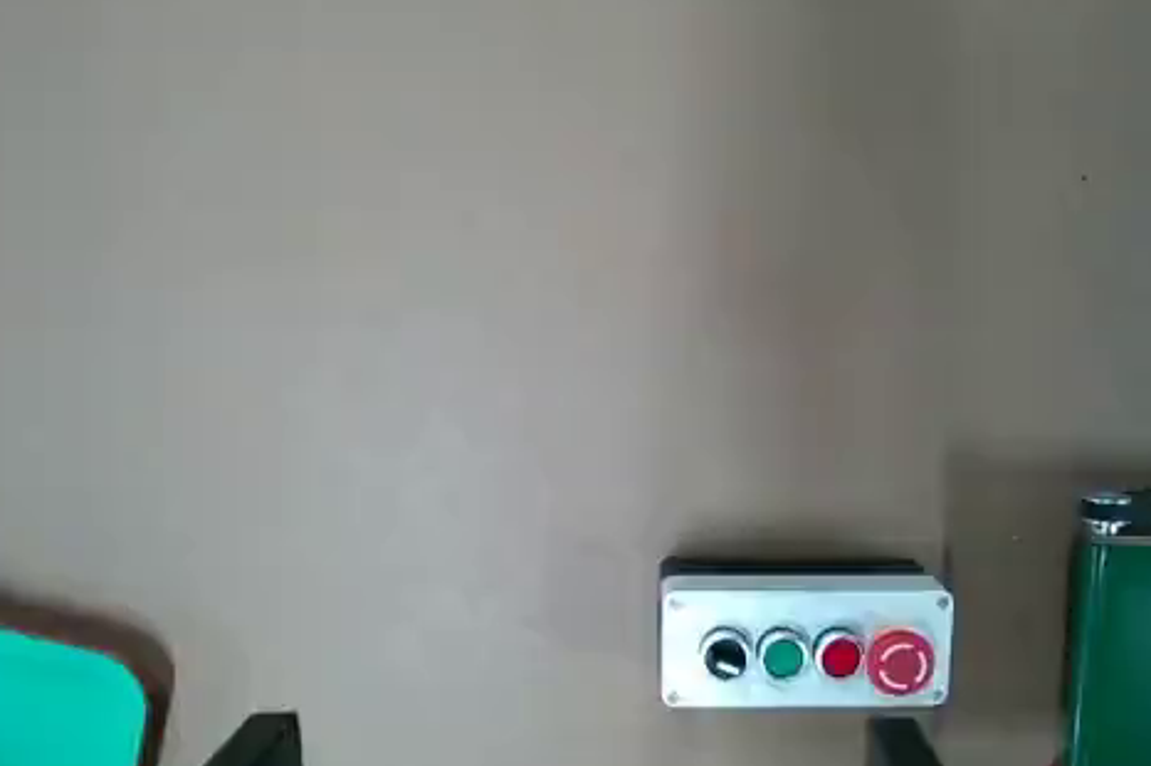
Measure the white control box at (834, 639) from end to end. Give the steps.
Actual size ≈ 16.9 cm
Edge pixels: (660, 639), (949, 639)
Apparent size = 949 − 660 = 289 px
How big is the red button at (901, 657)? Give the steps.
Actual size ≈ 3.6 cm
Edge pixels: (901, 631), (901, 695)
Apparent size = 695 − 631 = 64 px
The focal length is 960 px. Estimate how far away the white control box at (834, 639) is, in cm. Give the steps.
Depth = focal length × actual size / apparent size = 960 × 16.9 / 289 = 56.1 cm
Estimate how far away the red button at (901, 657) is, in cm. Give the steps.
Depth = focal length × actual size / apparent size = 960 × 3.6 / 64 = 54.0 cm
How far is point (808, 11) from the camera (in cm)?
57.1
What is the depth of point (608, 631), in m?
0.63
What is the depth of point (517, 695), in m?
0.64
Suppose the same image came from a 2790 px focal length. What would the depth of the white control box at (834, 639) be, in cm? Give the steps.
Depth = focal length × actual size / apparent size = 2790 × 16.9 / 289 = 163.2 cm
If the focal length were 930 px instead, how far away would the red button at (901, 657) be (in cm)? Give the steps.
Depth = focal length × actual size / apparent size = 930 × 3.6 / 64 = 52.3 cm
